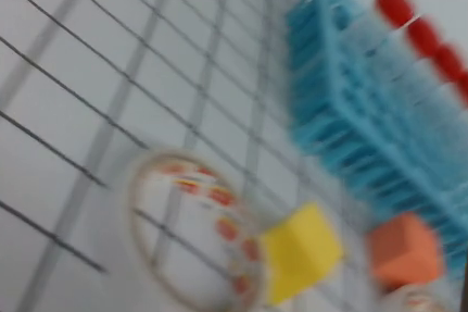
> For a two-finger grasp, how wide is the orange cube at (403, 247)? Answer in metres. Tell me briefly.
Edge to edge, the orange cube at (403, 247) spans 0.050 metres.
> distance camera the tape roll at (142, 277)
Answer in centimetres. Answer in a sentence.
In this image, the depth of the tape roll at (142, 277) is roughly 25.8 centimetres.
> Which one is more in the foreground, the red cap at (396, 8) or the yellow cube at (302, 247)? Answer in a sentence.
Looking at the red cap at (396, 8) and the yellow cube at (302, 247), the camera sits closer to the yellow cube.
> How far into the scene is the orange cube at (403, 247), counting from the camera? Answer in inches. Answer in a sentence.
The orange cube at (403, 247) lies at roughly 17.3 inches from the camera.
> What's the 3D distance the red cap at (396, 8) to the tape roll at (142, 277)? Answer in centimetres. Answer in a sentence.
As the crow flies, the red cap at (396, 8) to the tape roll at (142, 277) is 29.0 centimetres.
